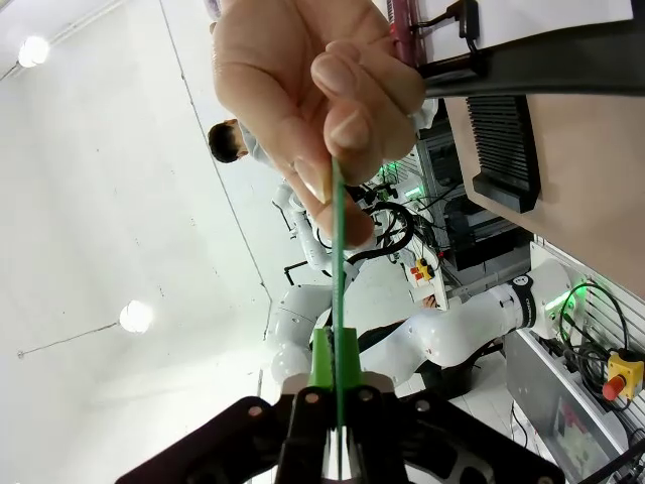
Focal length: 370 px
point-to-point distance the point at x=124, y=414–the point at x=199, y=59 (metres):
4.76
camera depth of the point at x=551, y=268 (metres):
0.74
viewer distance to the point at x=124, y=414 (metres):
3.80
range to the point at x=74, y=417 (metres):
3.92
the point at x=127, y=265 observed depth (metres):
4.90
the point at x=551, y=268 distance from the point at x=111, y=185 (metres):
5.21
3D distance between the point at x=127, y=265 and the point at x=74, y=417 (metres):
2.47
